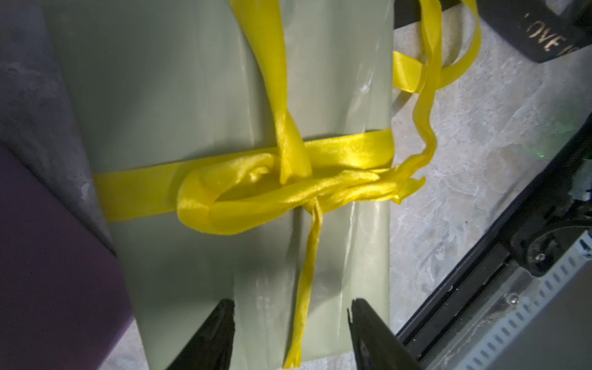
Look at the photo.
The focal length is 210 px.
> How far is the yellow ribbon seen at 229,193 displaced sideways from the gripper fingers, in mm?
26 mm to the left
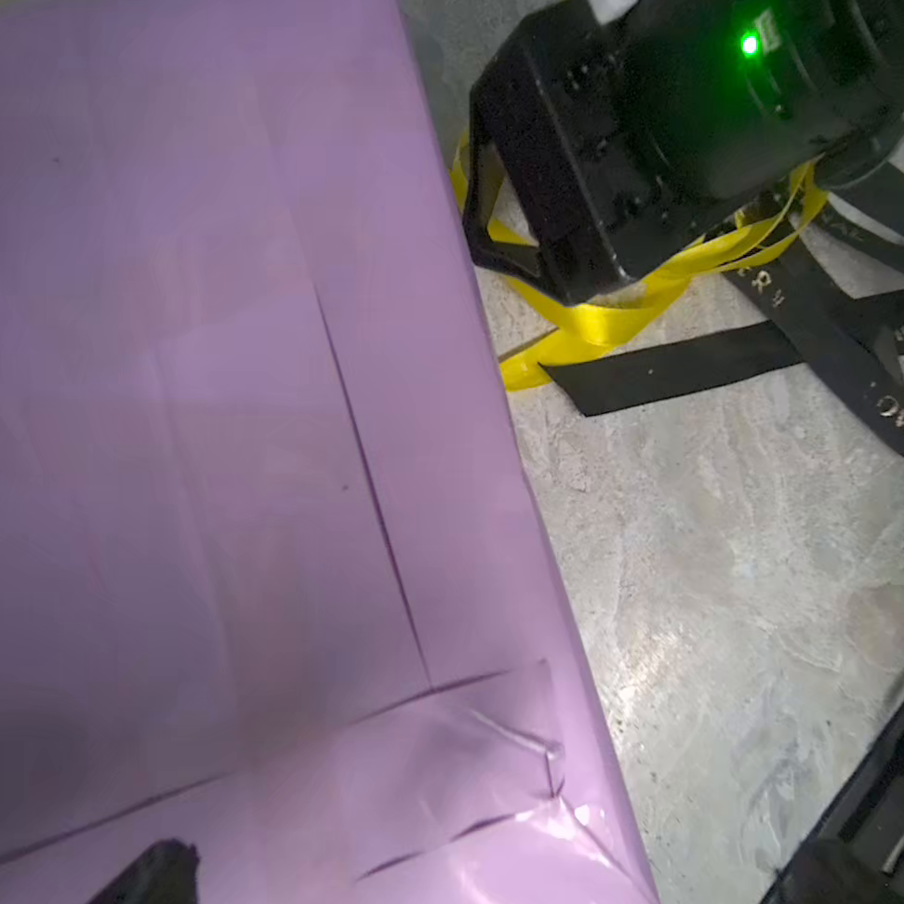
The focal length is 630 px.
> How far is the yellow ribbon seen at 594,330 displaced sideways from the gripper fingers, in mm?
47 mm to the right
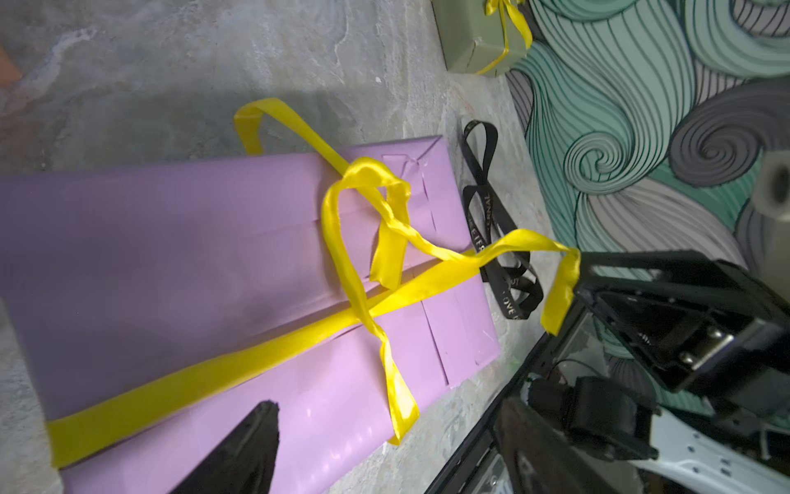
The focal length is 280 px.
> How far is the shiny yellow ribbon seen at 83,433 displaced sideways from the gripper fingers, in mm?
105 mm to the left
